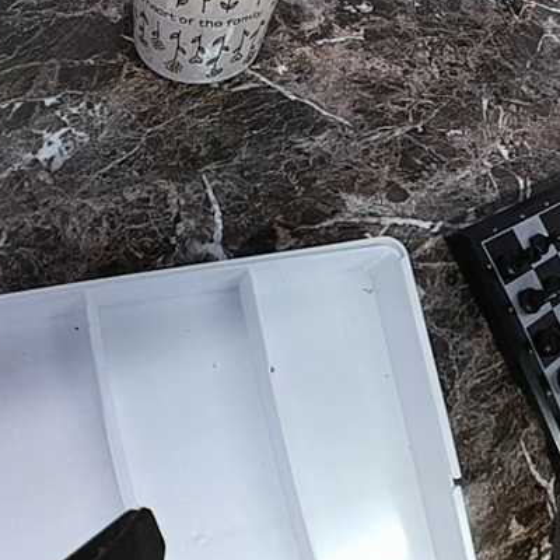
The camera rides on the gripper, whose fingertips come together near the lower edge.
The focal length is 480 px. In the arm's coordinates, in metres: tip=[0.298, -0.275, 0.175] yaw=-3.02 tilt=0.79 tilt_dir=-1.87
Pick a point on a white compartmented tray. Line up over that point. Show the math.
White compartmented tray: at (254, 398)
Where the gripper would land: (240, 470)
Error right in the picture: about 0.008 m
Error up in the picture: about 0.038 m
Picture right, in the arm's axes = (cos(yaw), sin(yaw)) = (cos(-3.02), sin(-3.02)) = (-0.993, -0.121)
Picture up, in the arm's axes = (-sin(yaw), cos(yaw)) = (0.121, -0.993)
Move = error right * picture right + error up * picture up = 0.008 * (-0.993, -0.121) + 0.038 * (0.121, -0.993) = (-0.003, -0.039) m
Target = tip + move = (0.298, -0.275) + (-0.003, -0.039) = (0.295, -0.314) m
Length of the move = sqrt((-0.003)^2 + (-0.039)^2) = 0.039 m
Lined up to begin with (within 0.02 m)? 0.039 >= 0.02, so no
